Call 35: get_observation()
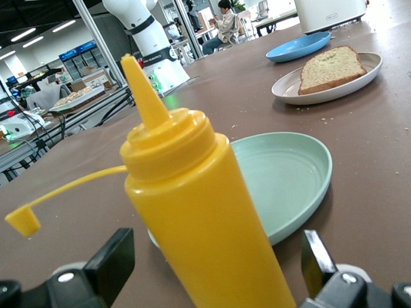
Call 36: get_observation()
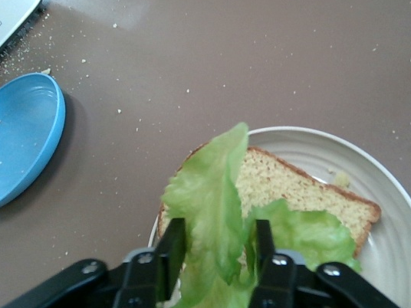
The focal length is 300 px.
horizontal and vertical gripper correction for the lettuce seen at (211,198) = 0.2 in left, then 1.1 in up
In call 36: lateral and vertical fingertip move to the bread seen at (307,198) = 2.3 in right, then 0.3 in up
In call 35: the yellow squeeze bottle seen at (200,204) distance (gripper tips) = 2.4 in
